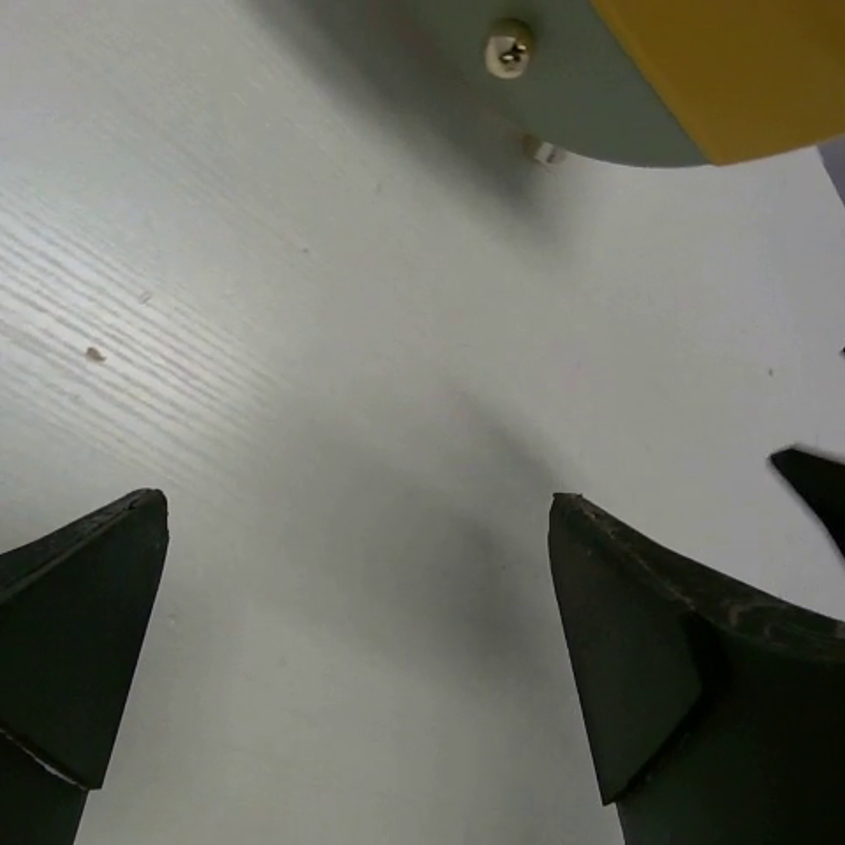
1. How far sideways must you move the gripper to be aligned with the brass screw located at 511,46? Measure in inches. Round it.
2 inches to the right
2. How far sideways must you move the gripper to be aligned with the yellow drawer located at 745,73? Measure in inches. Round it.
6 inches to the right
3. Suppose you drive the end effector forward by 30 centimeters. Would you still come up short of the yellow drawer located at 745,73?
no
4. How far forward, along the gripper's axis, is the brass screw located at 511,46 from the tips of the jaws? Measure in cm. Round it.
about 22 centimeters
